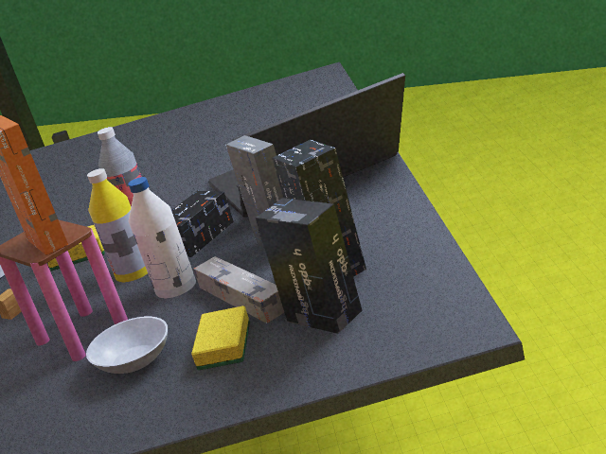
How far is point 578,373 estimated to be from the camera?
2269mm

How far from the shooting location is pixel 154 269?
1.480 metres

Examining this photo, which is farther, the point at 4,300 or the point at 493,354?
the point at 4,300

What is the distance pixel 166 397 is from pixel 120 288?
37.3 cm

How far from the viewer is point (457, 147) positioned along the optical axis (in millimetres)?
3686

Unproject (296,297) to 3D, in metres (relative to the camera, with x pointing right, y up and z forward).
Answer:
(-0.009, -0.099, 1.297)

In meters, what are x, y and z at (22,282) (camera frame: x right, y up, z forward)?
(-0.434, -0.086, 1.427)

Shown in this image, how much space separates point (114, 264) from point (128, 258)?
0.030 m

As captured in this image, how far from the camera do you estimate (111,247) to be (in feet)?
5.133

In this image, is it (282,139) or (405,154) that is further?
(405,154)

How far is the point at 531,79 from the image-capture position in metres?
4.144

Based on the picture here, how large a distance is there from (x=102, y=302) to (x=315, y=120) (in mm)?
477

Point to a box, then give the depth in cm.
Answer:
(240,288), 138.6 cm

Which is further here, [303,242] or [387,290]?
[387,290]

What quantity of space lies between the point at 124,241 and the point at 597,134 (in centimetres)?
239.1

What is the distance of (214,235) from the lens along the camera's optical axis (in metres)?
1.661

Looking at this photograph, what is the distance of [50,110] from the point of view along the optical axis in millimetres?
5454

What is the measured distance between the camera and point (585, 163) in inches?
128.89
